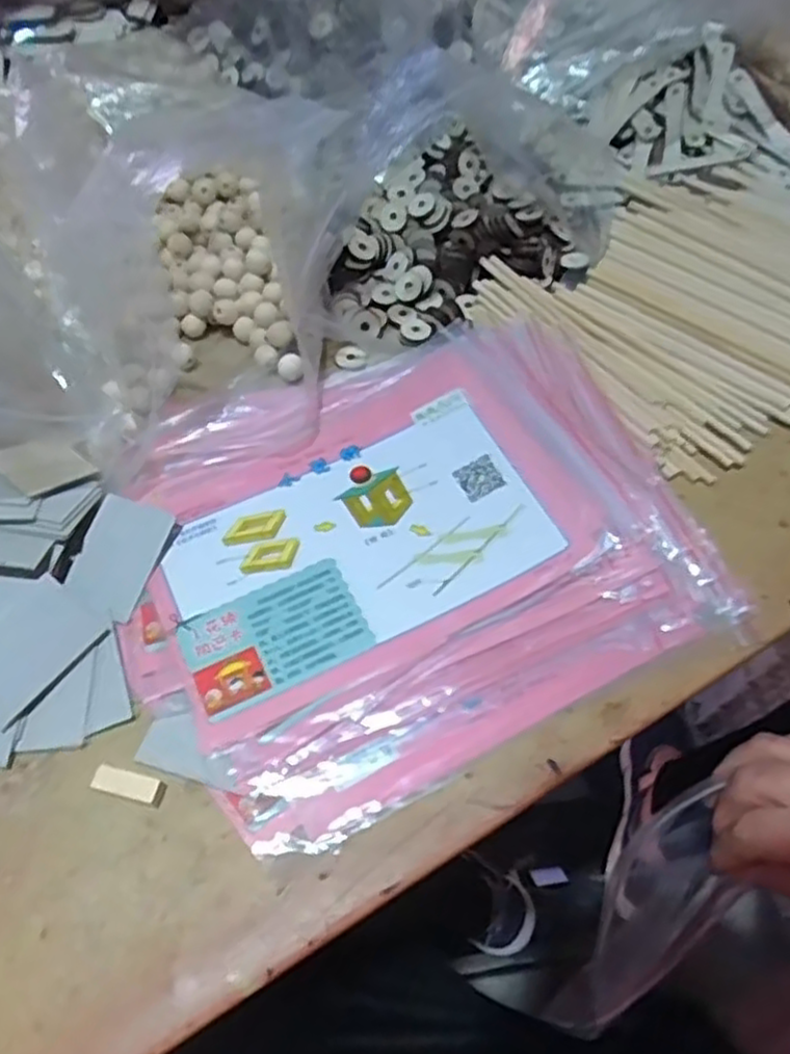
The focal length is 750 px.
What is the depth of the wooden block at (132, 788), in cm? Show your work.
Edge pixels: (93, 774), (163, 795)
Physical size ≈ 3.2 cm
Apparent size = √((163 − 93)² + (795 − 774)²) = 73 px
Depth = focal length × physical size ÷ apparent size = 750 × 3.2 ÷ 73 = 32.9 cm
